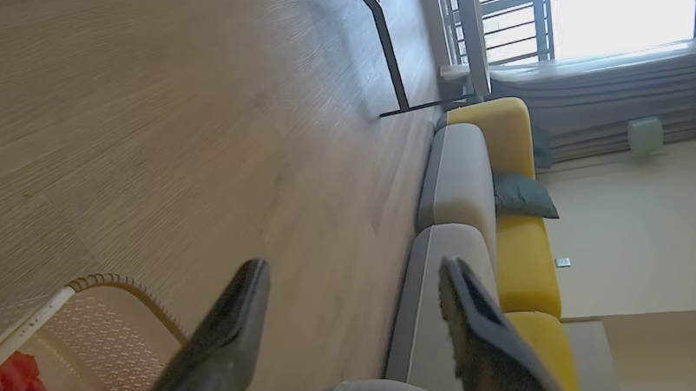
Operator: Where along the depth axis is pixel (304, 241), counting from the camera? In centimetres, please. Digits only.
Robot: 105
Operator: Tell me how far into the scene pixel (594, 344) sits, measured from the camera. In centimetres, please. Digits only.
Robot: 214
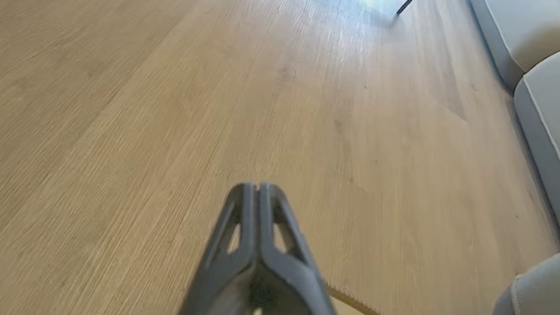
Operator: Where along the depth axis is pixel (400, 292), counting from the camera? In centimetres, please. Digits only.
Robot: 80
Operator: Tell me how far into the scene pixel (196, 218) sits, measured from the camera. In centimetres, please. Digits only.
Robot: 66
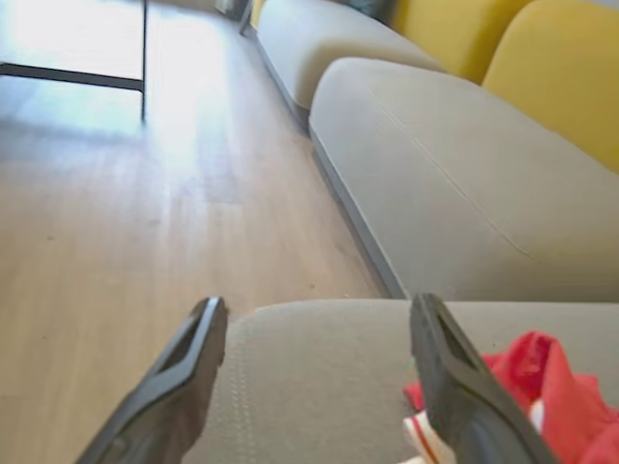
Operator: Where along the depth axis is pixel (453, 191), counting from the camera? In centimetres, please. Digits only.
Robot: 78
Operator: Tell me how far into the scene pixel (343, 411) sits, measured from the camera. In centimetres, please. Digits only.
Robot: 33
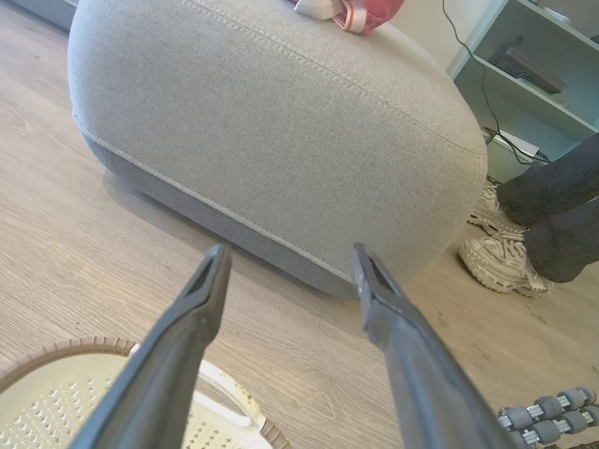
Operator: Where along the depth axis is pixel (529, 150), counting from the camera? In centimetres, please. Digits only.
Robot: 143
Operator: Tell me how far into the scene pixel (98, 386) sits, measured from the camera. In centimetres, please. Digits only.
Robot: 25
